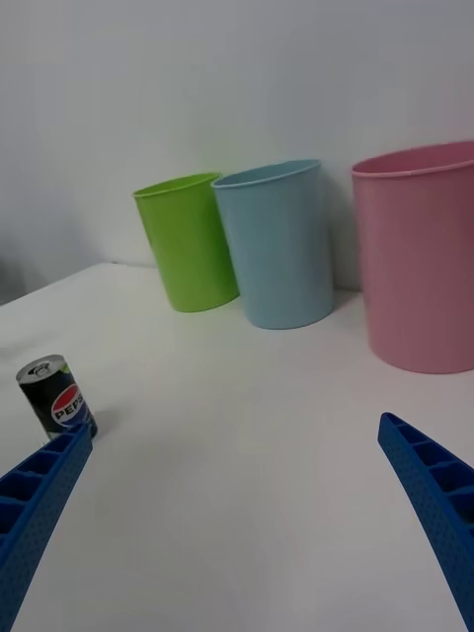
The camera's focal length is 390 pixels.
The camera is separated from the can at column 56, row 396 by 16.1 inches.
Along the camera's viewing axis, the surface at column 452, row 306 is 15.5 inches out.
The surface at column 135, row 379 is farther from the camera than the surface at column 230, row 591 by 11.1 inches.
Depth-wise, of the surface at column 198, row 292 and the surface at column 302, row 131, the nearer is the surface at column 302, row 131.
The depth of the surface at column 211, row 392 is 19.3 inches.
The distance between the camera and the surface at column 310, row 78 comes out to 21.5 inches.
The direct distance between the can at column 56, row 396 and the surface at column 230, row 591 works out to 10.1 inches.
